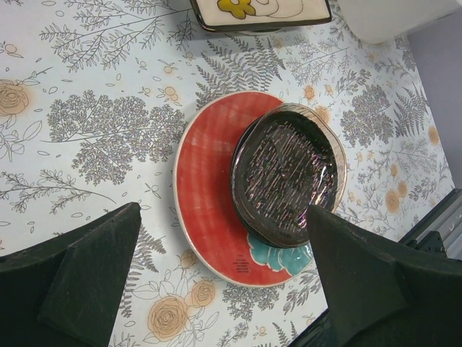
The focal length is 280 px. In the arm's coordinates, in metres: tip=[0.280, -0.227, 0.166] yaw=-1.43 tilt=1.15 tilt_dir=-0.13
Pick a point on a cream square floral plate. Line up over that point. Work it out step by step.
Cream square floral plate: at (217, 14)
Going straight down, the gripper lands at: (146, 219)
Error right in the picture: about 0.045 m
Error up in the picture: about 0.207 m
Picture right, in the arm's axes = (cos(yaw), sin(yaw)) = (cos(-1.43), sin(-1.43)) = (0.140, -0.990)
Picture up, in the arm's axes = (-sin(yaw), cos(yaw)) = (0.990, 0.140)
Move = error right * picture right + error up * picture up = 0.045 * (0.140, -0.990) + 0.207 * (0.990, 0.140) = (0.211, -0.016) m
Goal = tip + move = (0.280, -0.227) + (0.211, -0.016) = (0.491, -0.243) m
Length of the move = sqrt(0.211^2 + (-0.016)^2) = 0.212 m
Lined up already (within 0.02 m)? 0.212 >= 0.02, so no
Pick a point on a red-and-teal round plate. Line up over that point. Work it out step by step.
Red-and-teal round plate: at (215, 233)
Going straight down, the gripper lands at: (146, 219)
Error right in the picture: about 0.067 m
Error up in the picture: about -0.013 m
Picture right, in the arm's axes = (cos(yaw), sin(yaw)) = (cos(-1.43), sin(-1.43)) = (0.140, -0.990)
Picture up, in the arm's axes = (-sin(yaw), cos(yaw)) = (0.990, 0.140)
Move = error right * picture right + error up * picture up = 0.067 * (0.140, -0.990) + (-0.013) * (0.990, 0.140) = (-0.003, -0.068) m
Goal = tip + move = (0.280, -0.227) + (-0.003, -0.068) = (0.277, -0.295) m
Length of the move = sqrt((-0.003)^2 + (-0.068)^2) = 0.068 m
Lined up already (within 0.02 m)? 0.068 >= 0.02, so no
